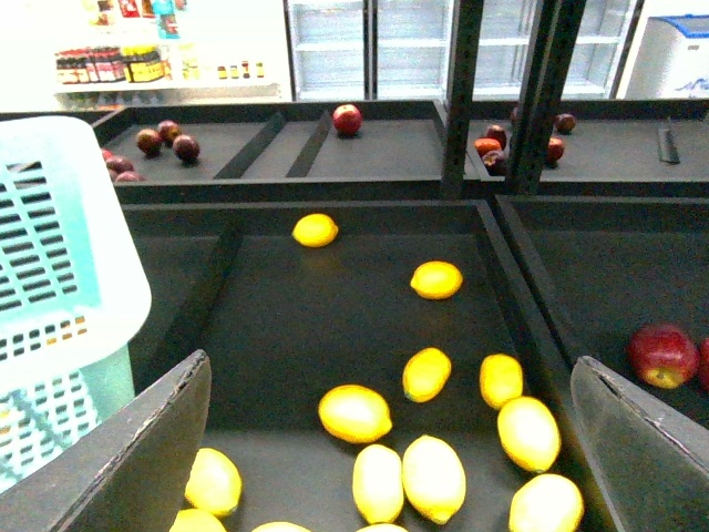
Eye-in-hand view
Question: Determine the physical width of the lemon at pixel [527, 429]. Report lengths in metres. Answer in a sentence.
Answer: The true width of the lemon at pixel [527, 429] is 0.065 metres.

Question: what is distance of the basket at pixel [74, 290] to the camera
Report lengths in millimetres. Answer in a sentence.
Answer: The basket at pixel [74, 290] is at a depth of 503 millimetres.

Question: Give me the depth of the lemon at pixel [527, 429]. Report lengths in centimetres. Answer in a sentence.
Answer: The lemon at pixel [527, 429] has a depth from the camera of 49.8 centimetres.

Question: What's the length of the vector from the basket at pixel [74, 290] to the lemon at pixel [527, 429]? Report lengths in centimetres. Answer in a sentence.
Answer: The actual distance between the basket at pixel [74, 290] and the lemon at pixel [527, 429] is close to 54.1 centimetres.

